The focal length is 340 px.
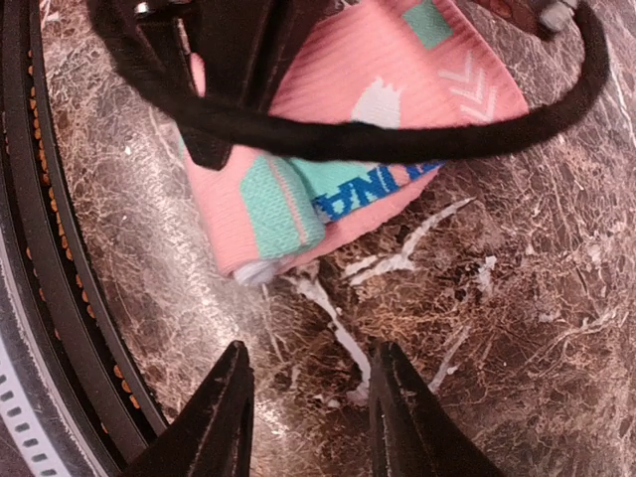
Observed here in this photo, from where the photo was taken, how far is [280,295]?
0.146 m

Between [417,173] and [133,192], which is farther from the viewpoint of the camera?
[133,192]

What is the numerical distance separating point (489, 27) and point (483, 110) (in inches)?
4.19

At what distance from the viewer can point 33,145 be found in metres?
0.155

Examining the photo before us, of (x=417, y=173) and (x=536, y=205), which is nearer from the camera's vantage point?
(x=417, y=173)

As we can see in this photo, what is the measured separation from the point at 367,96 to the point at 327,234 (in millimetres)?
57

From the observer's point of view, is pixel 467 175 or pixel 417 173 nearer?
pixel 417 173

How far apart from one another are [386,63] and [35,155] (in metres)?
0.197

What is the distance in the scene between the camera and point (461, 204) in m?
0.149

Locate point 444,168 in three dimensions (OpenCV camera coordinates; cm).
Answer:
(6.4, -3.3, 15.0)

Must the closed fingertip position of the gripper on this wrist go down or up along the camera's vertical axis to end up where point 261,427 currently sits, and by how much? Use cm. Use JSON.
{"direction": "down", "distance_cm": 5.8}

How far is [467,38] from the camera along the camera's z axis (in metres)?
0.103

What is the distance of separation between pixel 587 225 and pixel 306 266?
0.525ft

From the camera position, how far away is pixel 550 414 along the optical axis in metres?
0.141

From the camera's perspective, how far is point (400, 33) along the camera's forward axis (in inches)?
4.57

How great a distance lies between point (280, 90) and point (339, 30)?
0.036 m

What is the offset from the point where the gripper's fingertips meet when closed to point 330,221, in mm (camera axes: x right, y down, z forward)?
(8, -37, 53)

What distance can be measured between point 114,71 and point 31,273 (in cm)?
12.4

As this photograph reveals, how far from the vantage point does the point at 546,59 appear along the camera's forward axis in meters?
0.154

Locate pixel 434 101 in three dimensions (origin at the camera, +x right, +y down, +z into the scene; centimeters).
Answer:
(4.7, -5.1, 11.3)

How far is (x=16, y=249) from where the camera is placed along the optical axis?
0.147m

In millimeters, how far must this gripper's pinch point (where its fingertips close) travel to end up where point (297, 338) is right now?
66

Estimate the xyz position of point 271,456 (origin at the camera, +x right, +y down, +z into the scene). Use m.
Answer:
(-0.017, 0.105, 0.141)

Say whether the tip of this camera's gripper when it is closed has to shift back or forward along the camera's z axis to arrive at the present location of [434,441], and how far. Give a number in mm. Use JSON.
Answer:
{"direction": "back", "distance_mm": 37}

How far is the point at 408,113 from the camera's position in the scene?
0.118 m
